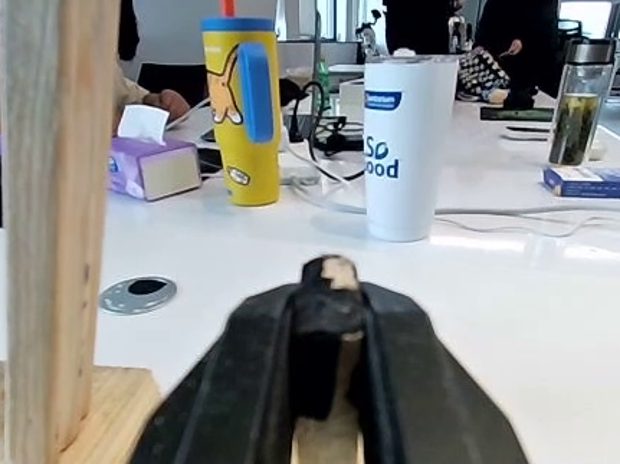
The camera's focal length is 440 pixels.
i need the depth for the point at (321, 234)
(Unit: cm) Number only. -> 43.6
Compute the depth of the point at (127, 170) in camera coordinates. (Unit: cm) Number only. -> 54.7
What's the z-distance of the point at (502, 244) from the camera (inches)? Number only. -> 15.9
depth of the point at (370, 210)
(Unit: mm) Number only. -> 429
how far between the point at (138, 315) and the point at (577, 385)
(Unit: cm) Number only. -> 27.7
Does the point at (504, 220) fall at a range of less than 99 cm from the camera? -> yep
